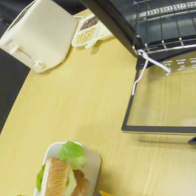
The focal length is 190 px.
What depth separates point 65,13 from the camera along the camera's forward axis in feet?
1.55

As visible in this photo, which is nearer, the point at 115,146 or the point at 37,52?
the point at 115,146

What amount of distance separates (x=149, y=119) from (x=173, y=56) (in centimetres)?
11.8

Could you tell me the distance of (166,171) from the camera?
7.63 inches

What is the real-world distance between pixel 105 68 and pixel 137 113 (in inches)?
5.20

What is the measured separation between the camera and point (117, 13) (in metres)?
0.22

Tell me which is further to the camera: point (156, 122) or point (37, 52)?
point (37, 52)

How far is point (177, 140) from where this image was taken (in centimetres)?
20.9

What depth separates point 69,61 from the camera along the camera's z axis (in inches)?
17.39

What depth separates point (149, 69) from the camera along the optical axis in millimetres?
294

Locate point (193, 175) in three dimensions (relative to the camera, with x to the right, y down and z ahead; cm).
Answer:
(10.8, 8.7, 17.4)

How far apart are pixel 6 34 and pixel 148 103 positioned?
13.08 inches

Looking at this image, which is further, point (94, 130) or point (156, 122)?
point (94, 130)

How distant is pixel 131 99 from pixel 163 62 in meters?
0.10

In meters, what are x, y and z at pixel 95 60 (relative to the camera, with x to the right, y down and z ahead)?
(-0.003, -0.087, 0.387)

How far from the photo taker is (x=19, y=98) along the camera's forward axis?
1.604 ft

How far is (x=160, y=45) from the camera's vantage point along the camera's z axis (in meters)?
0.26
